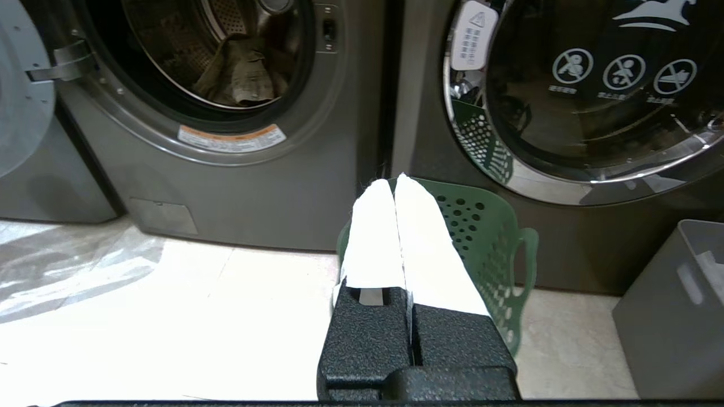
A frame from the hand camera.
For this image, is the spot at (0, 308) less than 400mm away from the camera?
no

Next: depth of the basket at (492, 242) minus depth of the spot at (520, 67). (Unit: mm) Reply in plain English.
The depth offset of the basket at (492, 242) relative to the spot at (520, 67) is 178mm.

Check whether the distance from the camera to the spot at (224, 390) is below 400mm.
no

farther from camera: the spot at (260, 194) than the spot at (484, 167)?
yes

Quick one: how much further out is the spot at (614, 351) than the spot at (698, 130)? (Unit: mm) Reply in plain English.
Subtracting the depth of the spot at (698, 130) from that of the spot at (614, 351) gives 211mm.

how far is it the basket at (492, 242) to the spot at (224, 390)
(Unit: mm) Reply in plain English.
The 3D distance between the basket at (492, 242) and the spot at (224, 390) comes to 618mm.

